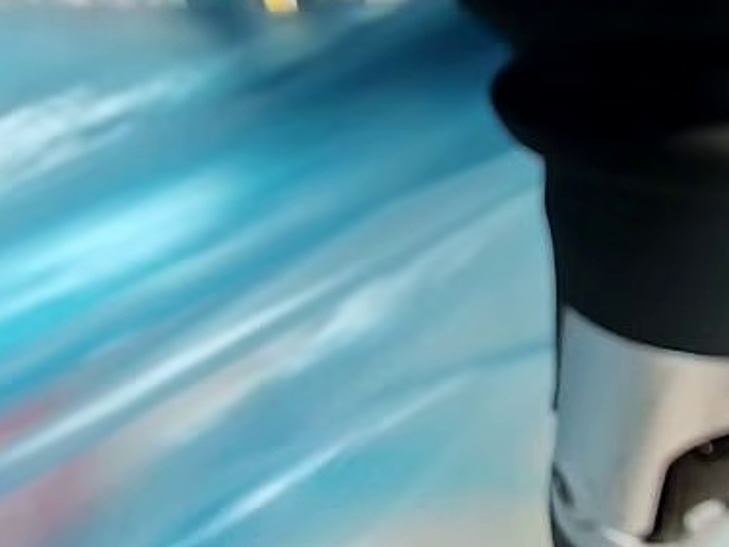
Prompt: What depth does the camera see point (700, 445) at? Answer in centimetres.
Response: It's 6.7 cm away.

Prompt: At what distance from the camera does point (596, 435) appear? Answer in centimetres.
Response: 7.1 cm or so.

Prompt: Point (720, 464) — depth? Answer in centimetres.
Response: 6.9 cm or so.

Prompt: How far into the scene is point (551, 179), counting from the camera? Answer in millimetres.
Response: Approximately 61 mm.

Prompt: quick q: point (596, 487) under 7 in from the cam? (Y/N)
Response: Y.

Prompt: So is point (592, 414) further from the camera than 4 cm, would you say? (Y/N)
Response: Y.

